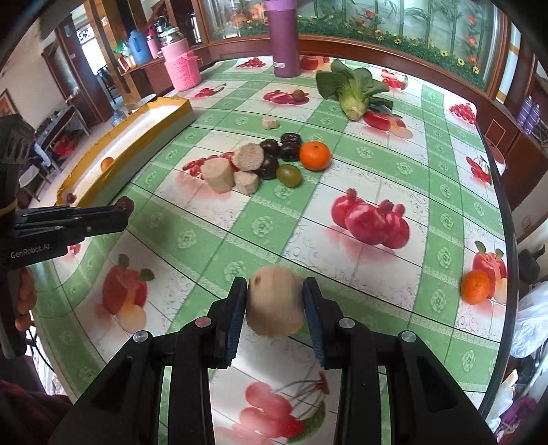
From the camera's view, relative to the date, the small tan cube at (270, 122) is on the right.
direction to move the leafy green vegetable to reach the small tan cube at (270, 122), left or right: left
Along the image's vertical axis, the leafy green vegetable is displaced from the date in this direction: up.
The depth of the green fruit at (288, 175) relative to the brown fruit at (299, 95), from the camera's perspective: closer.
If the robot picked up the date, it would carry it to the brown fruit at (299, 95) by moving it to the right in the frame.
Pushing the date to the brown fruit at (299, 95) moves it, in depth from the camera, farther
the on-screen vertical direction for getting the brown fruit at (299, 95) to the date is down
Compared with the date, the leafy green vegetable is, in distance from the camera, farther.
